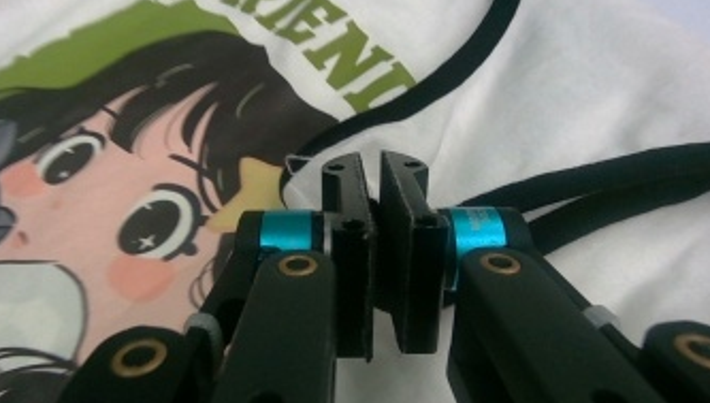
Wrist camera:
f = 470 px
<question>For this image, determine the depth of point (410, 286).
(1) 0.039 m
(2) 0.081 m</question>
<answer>2</answer>
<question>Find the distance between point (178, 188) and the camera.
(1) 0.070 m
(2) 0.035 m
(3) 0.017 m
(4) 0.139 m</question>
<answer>4</answer>
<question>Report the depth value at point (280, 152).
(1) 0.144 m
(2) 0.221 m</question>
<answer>1</answer>
